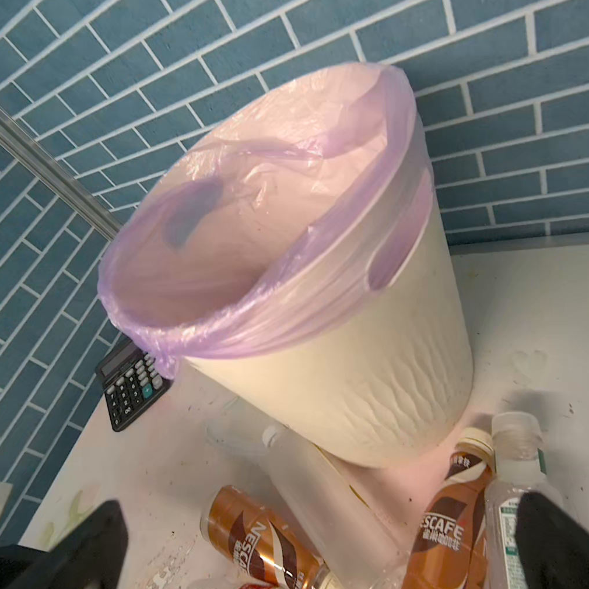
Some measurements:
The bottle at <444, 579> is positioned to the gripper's right.
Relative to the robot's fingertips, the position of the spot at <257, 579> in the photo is lower.
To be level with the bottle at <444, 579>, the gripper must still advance 11.5cm.
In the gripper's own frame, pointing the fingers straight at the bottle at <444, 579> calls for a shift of 10.0cm to the right and 23.3cm down.
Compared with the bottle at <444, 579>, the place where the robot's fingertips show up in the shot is higher.
